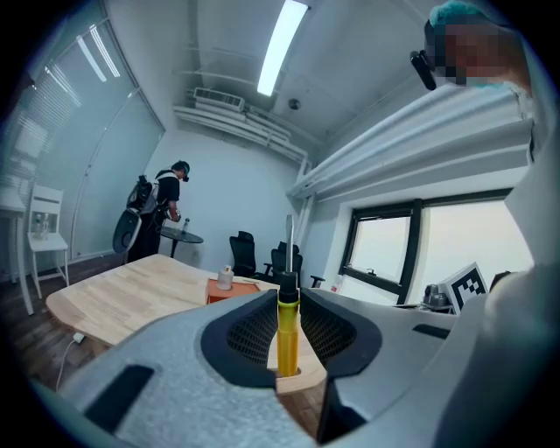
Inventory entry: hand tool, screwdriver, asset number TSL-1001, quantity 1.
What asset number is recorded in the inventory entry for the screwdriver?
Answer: TSL-1001
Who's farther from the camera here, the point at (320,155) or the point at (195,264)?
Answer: point at (320,155)
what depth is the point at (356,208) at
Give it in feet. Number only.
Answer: 5.9
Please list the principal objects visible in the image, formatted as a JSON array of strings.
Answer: ["screwdriver", "gripper", "wooden-topped table", "white chair", "black office chairs", "round table", "bottle", "window", "ceiling light", "black-and-white marker", "people"]
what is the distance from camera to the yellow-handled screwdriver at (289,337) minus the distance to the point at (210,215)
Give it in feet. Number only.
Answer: -6.9
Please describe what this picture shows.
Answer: A wide-angle view from a gripper shows its jaws holding a tool in a bright room with a table, chairs, windows and two people.
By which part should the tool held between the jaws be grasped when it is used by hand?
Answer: By its handle
